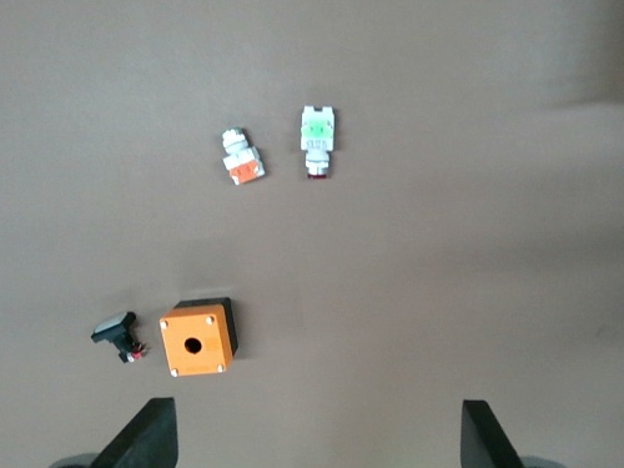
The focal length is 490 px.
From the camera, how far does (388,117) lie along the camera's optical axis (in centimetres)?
57.9

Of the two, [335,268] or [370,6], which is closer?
[370,6]

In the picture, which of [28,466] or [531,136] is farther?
[28,466]

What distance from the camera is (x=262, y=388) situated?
67.4 centimetres

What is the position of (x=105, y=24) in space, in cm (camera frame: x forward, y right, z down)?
(59.0, -24.1, -24.6)

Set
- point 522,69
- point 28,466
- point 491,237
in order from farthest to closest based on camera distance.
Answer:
1. point 28,466
2. point 491,237
3. point 522,69

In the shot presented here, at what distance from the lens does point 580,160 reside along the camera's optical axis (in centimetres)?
56.5

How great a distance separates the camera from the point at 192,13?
0.58m

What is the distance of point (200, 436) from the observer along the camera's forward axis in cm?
70.0

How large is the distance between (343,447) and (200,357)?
250mm

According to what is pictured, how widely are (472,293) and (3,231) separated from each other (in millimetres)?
617

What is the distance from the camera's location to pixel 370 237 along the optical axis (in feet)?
2.01

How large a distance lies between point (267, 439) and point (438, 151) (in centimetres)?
46.4

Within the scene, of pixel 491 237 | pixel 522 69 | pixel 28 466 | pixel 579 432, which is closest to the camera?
pixel 522 69

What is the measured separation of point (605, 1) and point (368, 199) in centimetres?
35.1

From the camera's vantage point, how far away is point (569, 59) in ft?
1.78

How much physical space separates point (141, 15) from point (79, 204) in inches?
9.64

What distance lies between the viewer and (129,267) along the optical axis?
654mm

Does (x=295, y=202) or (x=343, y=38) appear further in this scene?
(x=295, y=202)

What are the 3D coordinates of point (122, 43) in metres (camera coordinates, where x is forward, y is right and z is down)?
(0.592, -0.222, -0.226)

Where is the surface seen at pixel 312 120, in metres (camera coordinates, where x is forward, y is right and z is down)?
(0.567, 0.002, -0.132)

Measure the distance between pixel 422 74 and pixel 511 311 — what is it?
12.66 inches

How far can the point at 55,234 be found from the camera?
65.3cm
